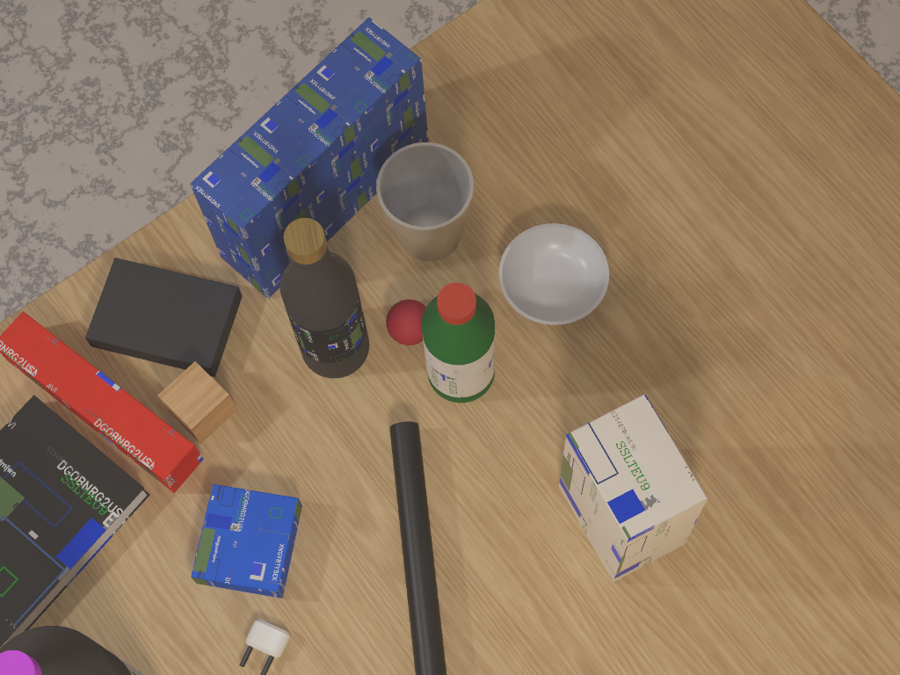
Tell me the distance between the camera and the spot at pixel (739, 212). I need it in m. Return JSON. Answer: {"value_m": 1.37}
Along the viewing direction, how far away is the box at (163, 316)? I need it in m. Return JSON. Answer: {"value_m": 1.33}
How far does the cup at (426, 199) lie from the point of view of this shot? I need it in m. Return JSON. Answer: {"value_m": 1.37}
